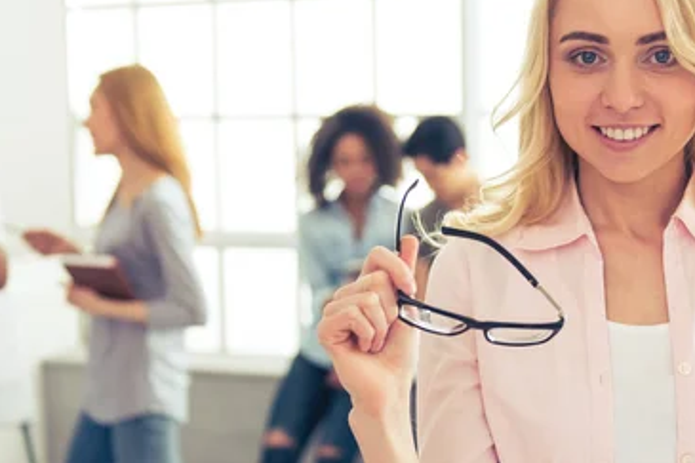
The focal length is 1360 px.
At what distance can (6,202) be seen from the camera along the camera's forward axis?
4602 millimetres

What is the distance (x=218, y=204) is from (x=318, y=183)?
3.16 ft

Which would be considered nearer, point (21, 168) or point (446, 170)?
point (446, 170)

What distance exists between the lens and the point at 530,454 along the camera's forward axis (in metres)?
1.25

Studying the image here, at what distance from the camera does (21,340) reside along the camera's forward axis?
4364mm

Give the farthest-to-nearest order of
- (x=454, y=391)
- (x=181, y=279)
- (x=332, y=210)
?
(x=332, y=210) → (x=181, y=279) → (x=454, y=391)

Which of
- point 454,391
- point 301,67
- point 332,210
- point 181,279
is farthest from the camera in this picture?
point 301,67

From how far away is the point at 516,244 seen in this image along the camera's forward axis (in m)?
1.33

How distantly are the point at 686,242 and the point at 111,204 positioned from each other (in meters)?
2.25

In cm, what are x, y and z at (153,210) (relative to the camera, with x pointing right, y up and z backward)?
(-46, 5, -321)

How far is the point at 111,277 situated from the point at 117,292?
0.22ft

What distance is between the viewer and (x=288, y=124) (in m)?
4.69

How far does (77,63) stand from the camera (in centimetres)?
504

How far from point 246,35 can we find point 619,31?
3.59 meters

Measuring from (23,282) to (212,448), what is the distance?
2.79ft

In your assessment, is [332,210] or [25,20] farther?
[25,20]

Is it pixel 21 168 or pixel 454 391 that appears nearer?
pixel 454 391

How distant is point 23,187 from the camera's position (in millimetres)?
4691

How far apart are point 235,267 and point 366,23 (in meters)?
0.96

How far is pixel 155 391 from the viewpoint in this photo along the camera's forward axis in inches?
128

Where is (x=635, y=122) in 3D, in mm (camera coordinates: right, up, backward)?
(262, 99, -1249)

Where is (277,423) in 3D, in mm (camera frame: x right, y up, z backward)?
(-206, -562, -3953)

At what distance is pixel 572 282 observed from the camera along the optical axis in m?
1.30
